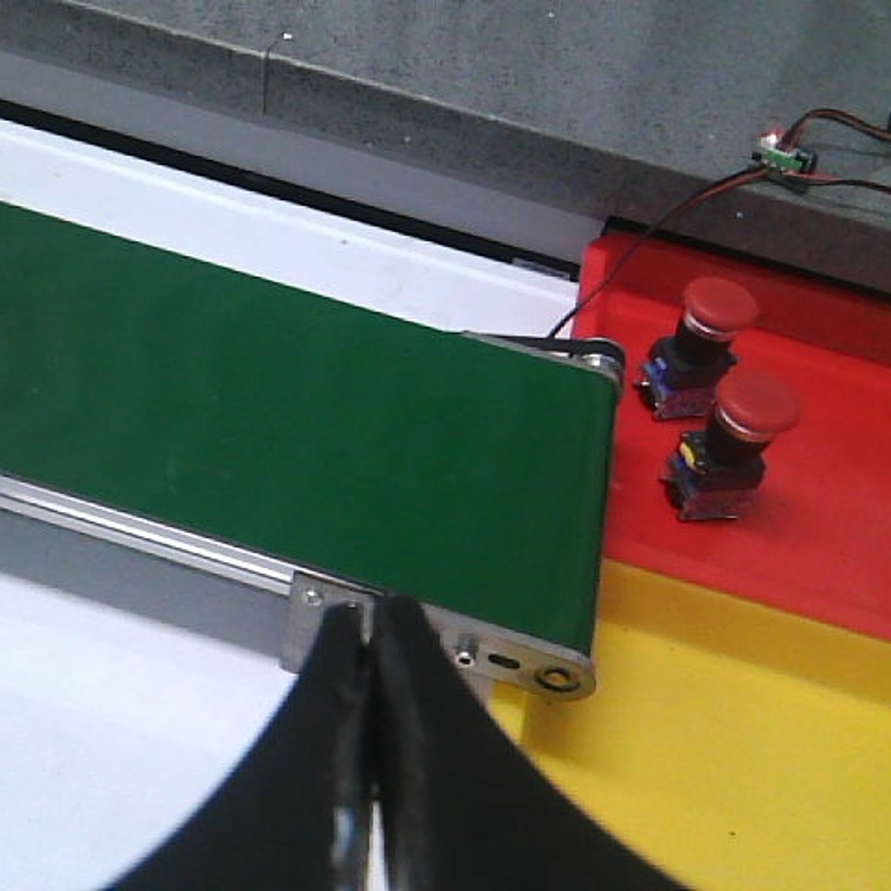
**Question:** If you push the red tray near 849,537 toward the centre of the photo, on which side of it are you, right or left?
**Answer:** right

**Question:** To push the red tray near 849,537 out of the shot without it ever being centred, should the camera turn right or left?
**Answer:** left

